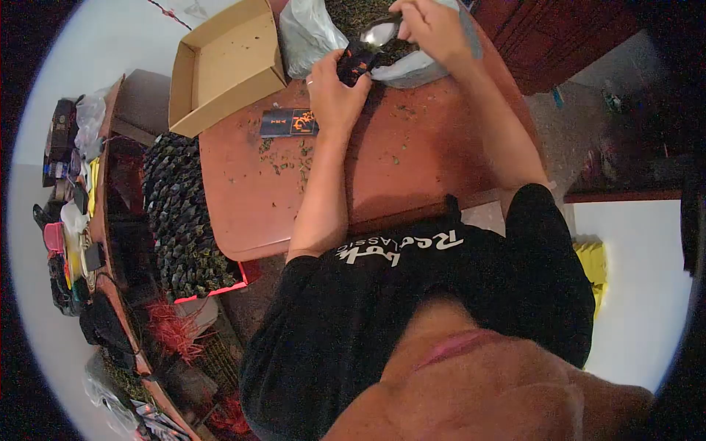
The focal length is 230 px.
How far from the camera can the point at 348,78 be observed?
31.1 cm

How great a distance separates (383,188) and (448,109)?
0.206 m

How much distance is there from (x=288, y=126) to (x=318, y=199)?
6.46 inches

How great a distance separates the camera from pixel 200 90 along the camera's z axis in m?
0.407

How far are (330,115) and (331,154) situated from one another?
5.8 centimetres

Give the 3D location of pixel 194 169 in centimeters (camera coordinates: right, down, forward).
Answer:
(-43.5, -13.6, 49.4)

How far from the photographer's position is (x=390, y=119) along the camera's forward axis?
38.2 centimetres

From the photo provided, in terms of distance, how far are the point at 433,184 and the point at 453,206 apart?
2.15 inches

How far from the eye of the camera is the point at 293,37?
1.032 feet

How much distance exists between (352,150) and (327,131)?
8.9 centimetres

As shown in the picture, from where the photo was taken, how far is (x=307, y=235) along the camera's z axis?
0.346 meters

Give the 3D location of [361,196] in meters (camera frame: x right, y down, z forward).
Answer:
(0.013, -0.039, 0.393)

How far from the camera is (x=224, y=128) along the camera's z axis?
0.417 metres

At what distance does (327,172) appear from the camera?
12.92 inches

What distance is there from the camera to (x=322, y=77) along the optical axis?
281 mm

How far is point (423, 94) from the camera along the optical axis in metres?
0.375

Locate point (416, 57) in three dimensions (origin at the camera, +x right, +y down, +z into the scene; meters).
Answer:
(0.110, -0.285, 0.312)
